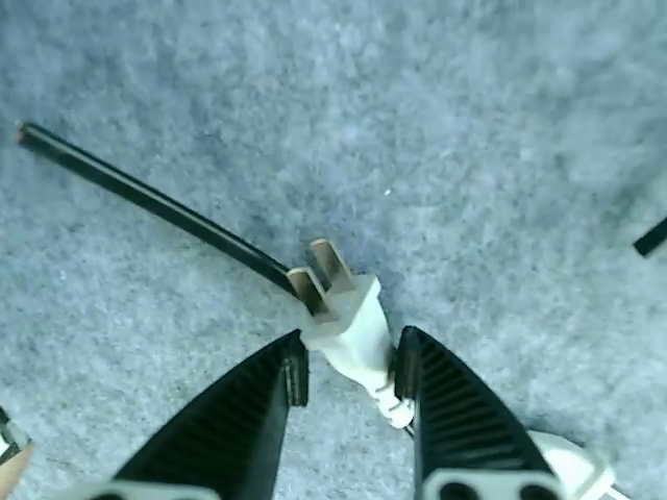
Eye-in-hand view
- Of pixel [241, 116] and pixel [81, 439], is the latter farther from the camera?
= yep
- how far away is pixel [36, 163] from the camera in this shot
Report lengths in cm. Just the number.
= 12.4
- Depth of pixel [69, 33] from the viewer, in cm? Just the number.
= 11.1
